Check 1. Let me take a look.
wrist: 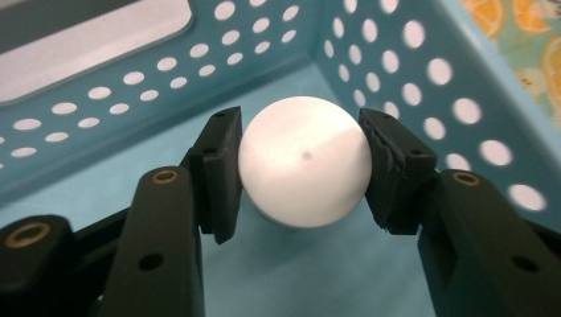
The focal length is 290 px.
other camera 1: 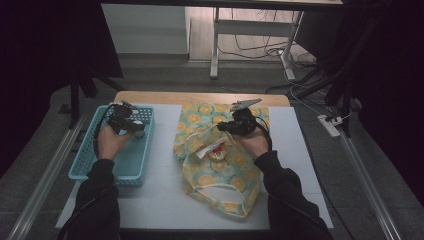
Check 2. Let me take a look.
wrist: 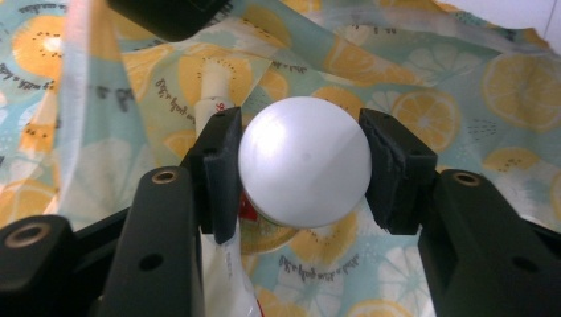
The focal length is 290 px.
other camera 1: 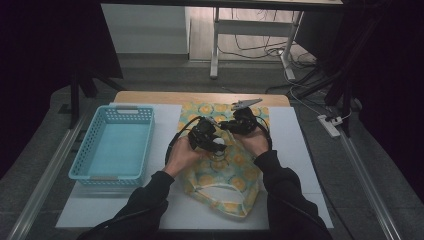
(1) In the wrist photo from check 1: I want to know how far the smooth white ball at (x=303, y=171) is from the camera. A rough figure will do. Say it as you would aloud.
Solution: eighty-three millimetres
